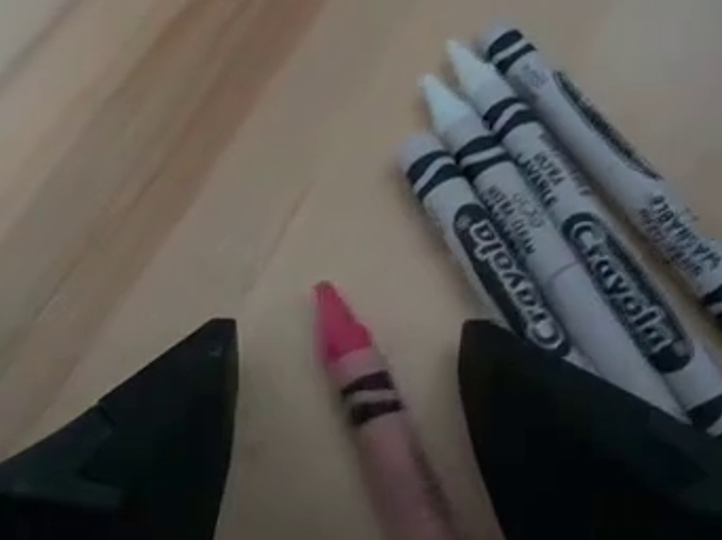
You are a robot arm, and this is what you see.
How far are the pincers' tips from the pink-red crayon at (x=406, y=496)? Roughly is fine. 1 inch.
